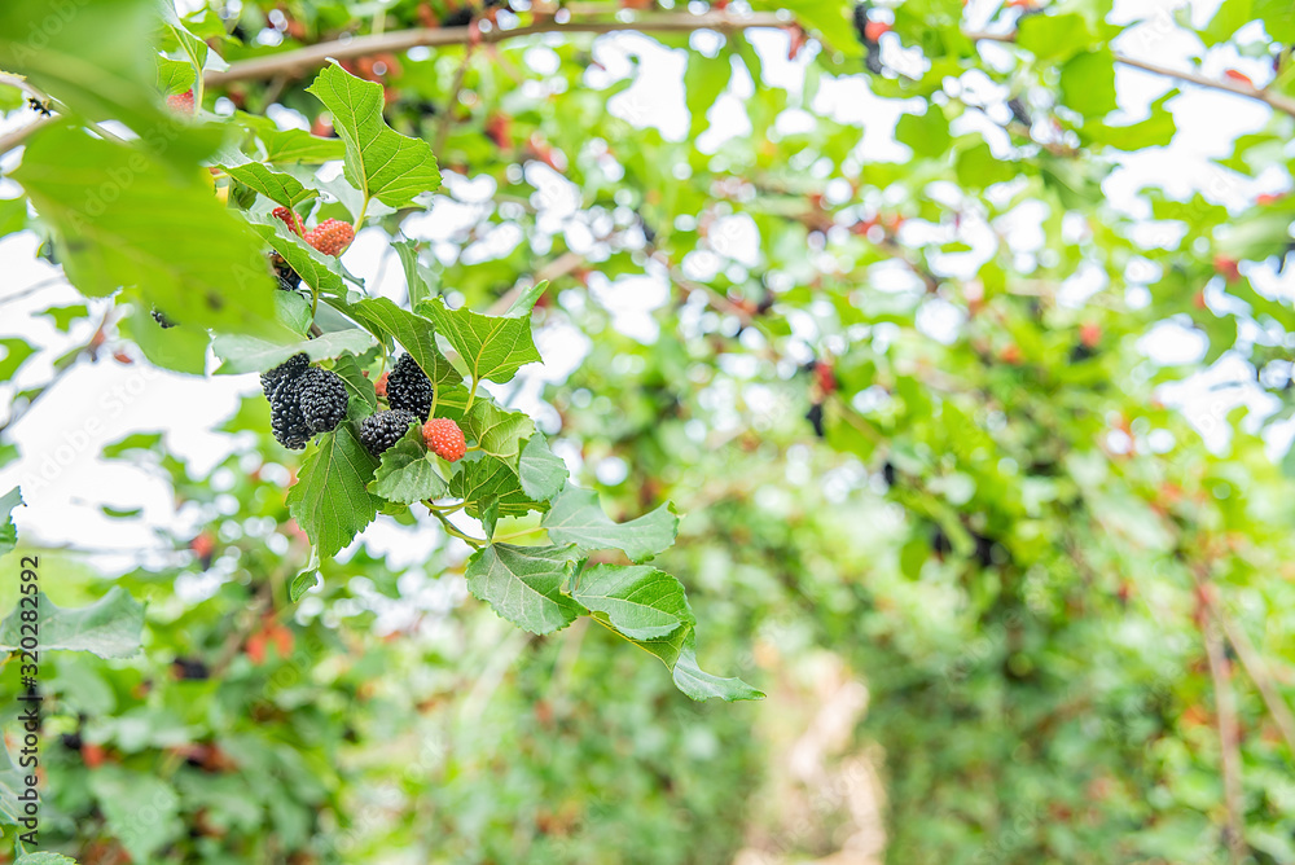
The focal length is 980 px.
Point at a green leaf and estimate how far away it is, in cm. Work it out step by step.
Pixel: (148, 232)
Edges: (26, 152), (288, 333)
Span in pixels = √((288 - 26)² + (333 - 152)²) = 318 px
True span ≈ 5.9 cm
Depth = focal length · true span / span in pixels = 980 · 5.9 / 318 = 18.2 cm
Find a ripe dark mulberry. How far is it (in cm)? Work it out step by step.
Pixel: (288, 402)
Edges: (285, 361), (290, 449)
Span in pixels = √((290 - 285)² + (449 - 361)²) = 88 px
True span ≈ 2.4 cm
Depth = focal length · true span / span in pixels = 980 · 2.4 / 88 = 26.7 cm
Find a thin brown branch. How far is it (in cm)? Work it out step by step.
Pixel: (466, 38)
Edges: (202, 79), (788, 22)
Span in pixels = √((788 - 202)² + (79 - 22)²) = 589 px
True span ≈ 28.2 cm
Depth = focal length · true span / span in pixels = 980 · 28.2 / 589 = 46.9 cm
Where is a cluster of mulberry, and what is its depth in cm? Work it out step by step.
Pixel: (303, 400)
Edges: (298, 355), (304, 446)
Span in pixels = √((304 - 298)² + (446 - 355)²) = 91 px
True span ≈ 2.4 cm
Depth = focal length · true span / span in pixels = 980 · 2.4 / 91 = 25.8 cm
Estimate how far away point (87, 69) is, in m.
0.160
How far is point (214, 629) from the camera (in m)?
0.675
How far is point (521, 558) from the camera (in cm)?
27.3
